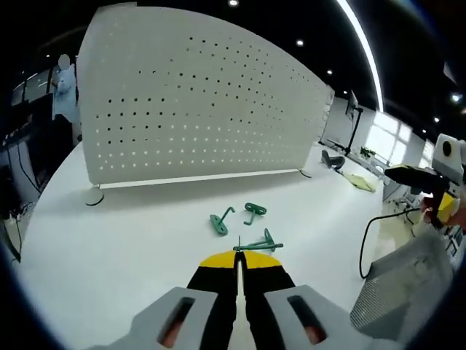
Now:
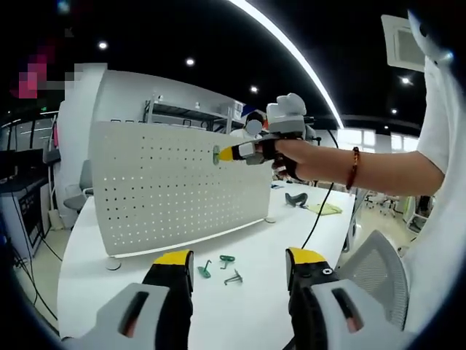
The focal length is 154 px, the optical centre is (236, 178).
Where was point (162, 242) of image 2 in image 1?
[166, 173]
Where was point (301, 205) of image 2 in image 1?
[336, 170]
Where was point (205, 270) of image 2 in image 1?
[221, 223]
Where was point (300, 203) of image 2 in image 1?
[335, 167]
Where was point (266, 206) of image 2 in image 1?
[304, 156]
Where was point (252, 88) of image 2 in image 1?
[298, 41]
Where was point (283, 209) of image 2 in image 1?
[319, 167]
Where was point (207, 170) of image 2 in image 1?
[250, 83]
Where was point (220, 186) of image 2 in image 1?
[262, 109]
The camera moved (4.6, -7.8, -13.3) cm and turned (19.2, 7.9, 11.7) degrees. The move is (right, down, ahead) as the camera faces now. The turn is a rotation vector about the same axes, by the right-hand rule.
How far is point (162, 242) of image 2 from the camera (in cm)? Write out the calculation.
In image 1: (166, 173)
Lens distortion: too large to triangulate
Depth ≈ 40.7 cm
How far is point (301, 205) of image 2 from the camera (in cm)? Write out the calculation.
In image 1: (336, 170)
Lens distortion: too large to triangulate
Depth ≈ 102.3 cm
